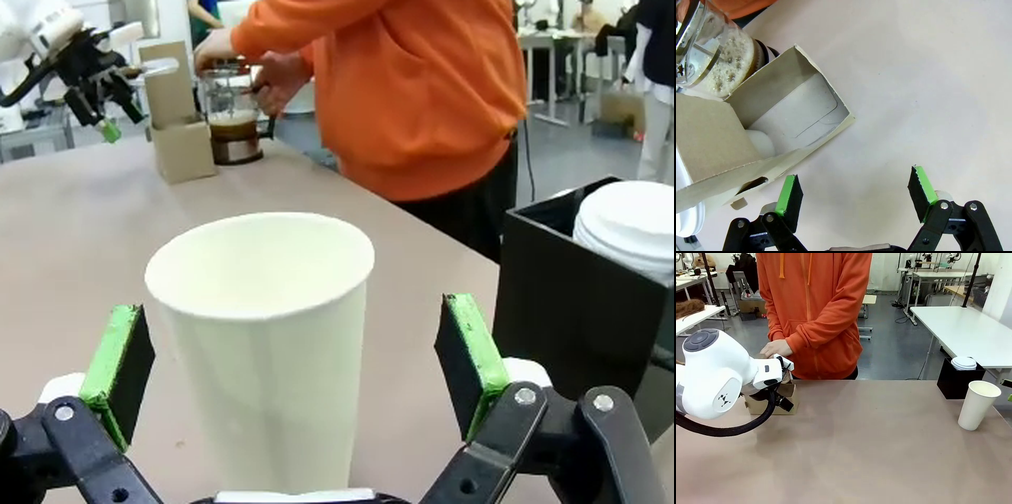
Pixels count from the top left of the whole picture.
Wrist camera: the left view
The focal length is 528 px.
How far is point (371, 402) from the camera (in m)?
0.34
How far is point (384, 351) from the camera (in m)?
0.39
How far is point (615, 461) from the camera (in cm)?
6.5
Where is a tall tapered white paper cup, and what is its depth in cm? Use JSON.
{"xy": [263, 326], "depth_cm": 16.5}
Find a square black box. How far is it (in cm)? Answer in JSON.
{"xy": [581, 296], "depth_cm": 22.0}
